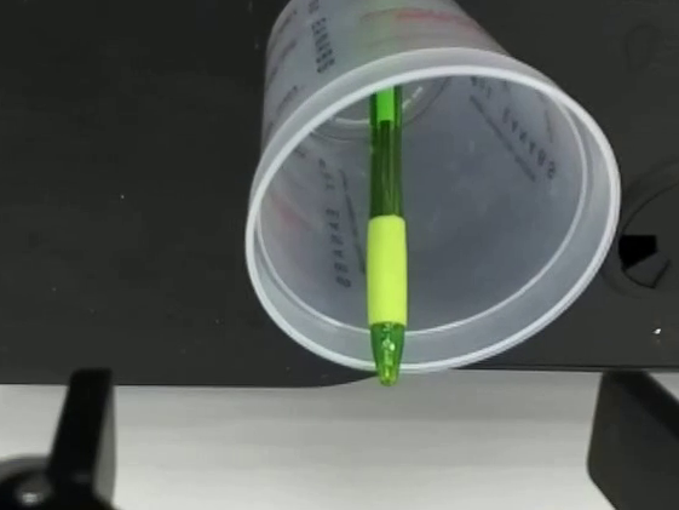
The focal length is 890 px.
Is the spot at x=76, y=393 at a shallower depth than the spot at x=124, y=120? Answer: yes
Let me know whether the spot at x=249, y=50 is farther from the camera than 0.6m. Answer: no
From this vantage point, how far off is the spot at x=264, y=359? Give it in m. Digits only. Answer: 0.393
how far away is the spot at x=254, y=98 from the camera in this shot
Give it in m. Digits only. Answer: 0.320
In three-dimensional space, how far apart are the spot at x=6, y=206 and the spot at x=124, y=120? Give it in m. Digits only. Answer: 0.060
